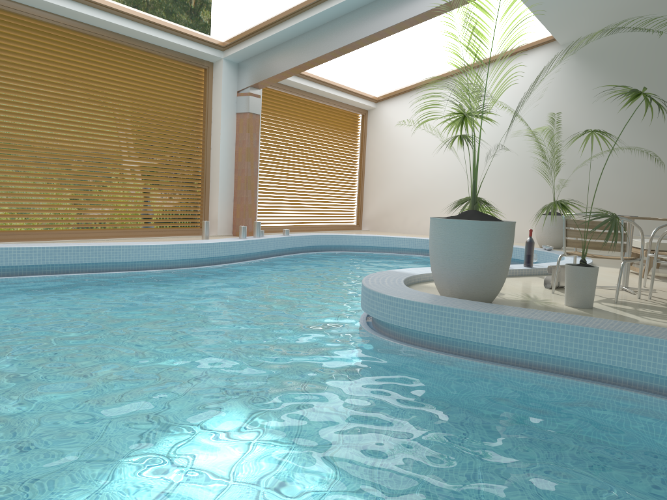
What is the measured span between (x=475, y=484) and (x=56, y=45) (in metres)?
8.08

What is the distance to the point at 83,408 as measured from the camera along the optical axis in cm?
264

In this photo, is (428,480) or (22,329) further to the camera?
(22,329)

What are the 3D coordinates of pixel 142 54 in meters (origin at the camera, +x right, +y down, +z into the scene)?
(-3.00, -3.07, 9.05)

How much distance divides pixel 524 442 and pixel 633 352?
1174mm

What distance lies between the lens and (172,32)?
8.91 m

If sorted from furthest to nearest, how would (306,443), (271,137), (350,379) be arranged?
(271,137), (350,379), (306,443)

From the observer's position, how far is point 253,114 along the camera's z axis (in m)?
10.2

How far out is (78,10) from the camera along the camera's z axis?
7646 mm

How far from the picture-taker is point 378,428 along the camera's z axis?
102 inches

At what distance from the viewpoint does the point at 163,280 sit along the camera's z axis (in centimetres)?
650

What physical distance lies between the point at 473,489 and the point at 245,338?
2.32 meters

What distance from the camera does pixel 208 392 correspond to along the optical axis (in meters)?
2.93

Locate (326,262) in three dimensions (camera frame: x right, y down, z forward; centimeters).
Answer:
(-12, 20, 917)

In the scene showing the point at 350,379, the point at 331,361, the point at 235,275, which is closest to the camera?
the point at 350,379

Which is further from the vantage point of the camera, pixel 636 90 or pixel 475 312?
pixel 636 90

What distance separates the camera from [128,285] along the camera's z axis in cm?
608

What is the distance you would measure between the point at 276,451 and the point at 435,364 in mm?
1616

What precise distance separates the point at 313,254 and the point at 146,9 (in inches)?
513

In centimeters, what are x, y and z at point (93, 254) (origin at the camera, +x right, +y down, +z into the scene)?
(-280, 6, 674)

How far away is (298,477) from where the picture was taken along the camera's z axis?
2086 millimetres

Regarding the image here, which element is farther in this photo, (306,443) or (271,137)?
(271,137)

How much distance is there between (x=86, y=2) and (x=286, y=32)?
9.88 ft
